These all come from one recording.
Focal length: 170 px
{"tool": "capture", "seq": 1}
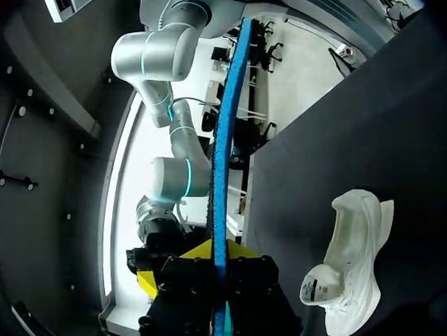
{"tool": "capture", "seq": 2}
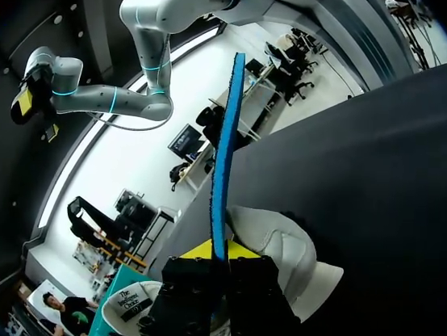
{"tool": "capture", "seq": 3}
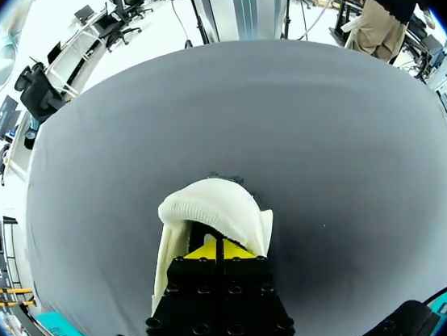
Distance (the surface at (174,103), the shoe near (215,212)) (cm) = 21.1
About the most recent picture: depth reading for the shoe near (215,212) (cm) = 8.5
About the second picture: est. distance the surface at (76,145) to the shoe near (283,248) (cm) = 321.4
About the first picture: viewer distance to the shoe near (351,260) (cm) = 16.6
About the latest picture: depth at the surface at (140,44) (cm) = 173.6
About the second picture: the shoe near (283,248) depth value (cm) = 12.0
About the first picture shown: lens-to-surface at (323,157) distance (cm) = 40.2
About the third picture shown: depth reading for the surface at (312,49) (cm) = 24.6
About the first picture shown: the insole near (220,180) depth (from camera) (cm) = 8.1
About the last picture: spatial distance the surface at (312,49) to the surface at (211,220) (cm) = 36.2
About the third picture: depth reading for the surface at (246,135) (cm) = 20.7
